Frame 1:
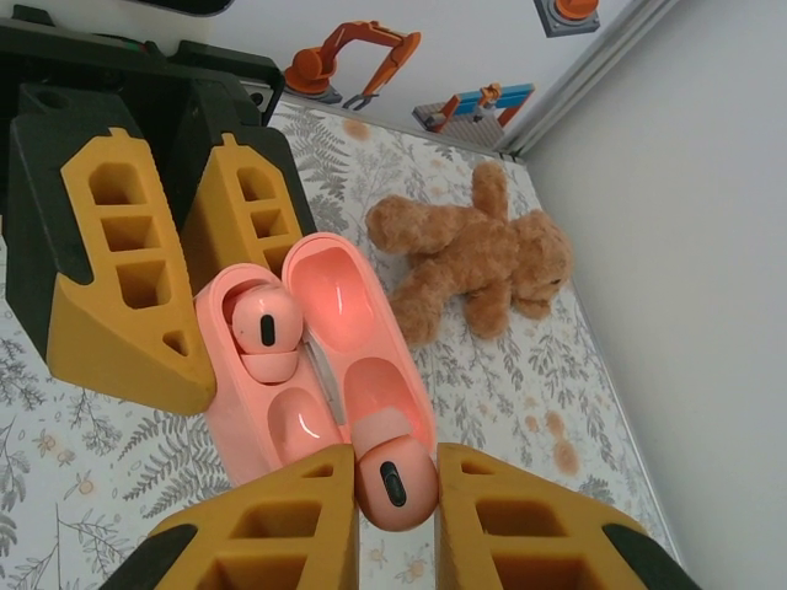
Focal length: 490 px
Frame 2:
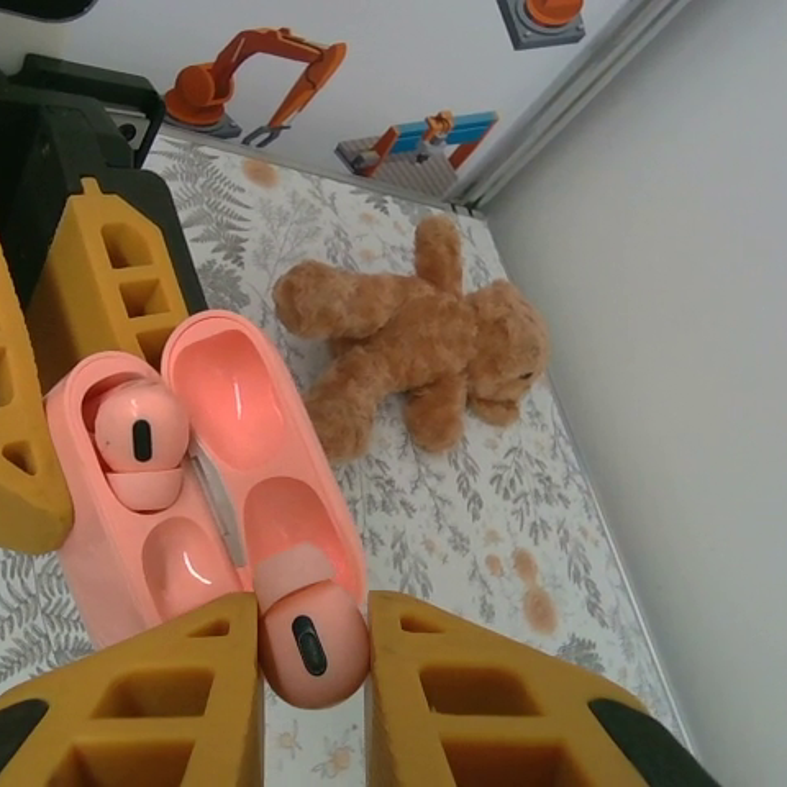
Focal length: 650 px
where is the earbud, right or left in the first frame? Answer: left
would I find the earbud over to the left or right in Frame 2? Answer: left
